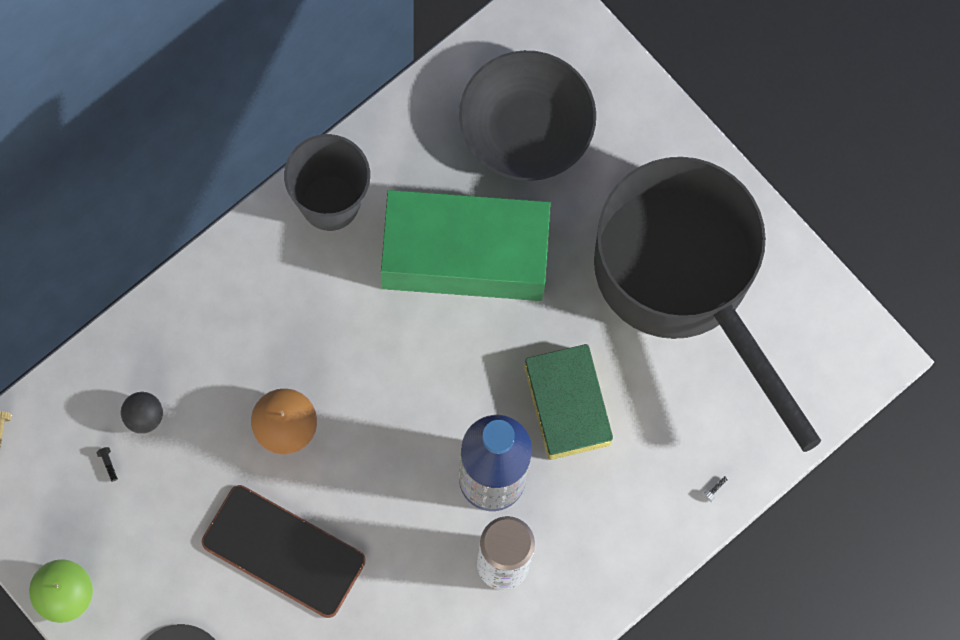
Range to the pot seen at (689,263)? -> 2.76 m
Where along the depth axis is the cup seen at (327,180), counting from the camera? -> 2.77 m
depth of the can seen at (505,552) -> 2.54 m
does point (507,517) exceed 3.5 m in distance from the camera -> no
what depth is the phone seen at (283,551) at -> 2.67 m
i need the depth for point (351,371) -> 2.72 m
